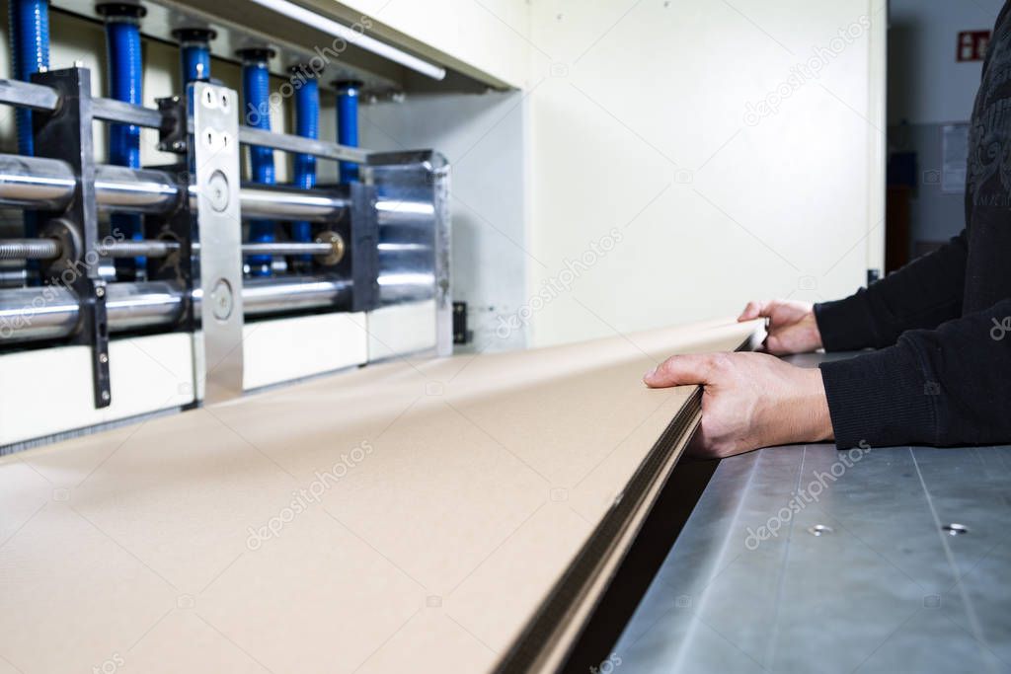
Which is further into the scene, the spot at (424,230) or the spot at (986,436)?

spot at (424,230)

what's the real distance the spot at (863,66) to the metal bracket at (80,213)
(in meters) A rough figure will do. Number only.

1.6

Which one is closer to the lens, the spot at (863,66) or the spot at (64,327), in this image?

spot at (64,327)

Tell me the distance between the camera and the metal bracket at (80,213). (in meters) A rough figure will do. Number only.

1.7

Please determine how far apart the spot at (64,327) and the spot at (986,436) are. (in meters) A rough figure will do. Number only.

1.2

